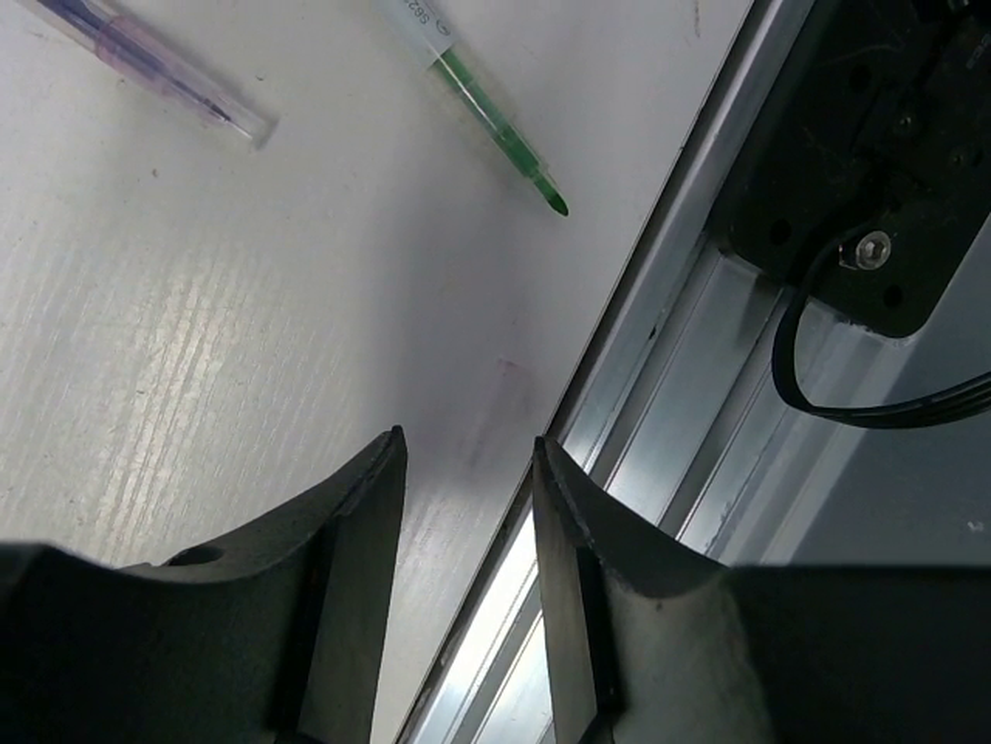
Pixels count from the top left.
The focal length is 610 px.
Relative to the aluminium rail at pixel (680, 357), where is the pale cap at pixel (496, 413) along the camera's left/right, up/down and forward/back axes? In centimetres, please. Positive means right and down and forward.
(-5.1, +1.5, -0.4)
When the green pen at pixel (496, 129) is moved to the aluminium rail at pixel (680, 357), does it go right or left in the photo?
right
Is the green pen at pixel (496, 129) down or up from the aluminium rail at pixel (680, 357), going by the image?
up
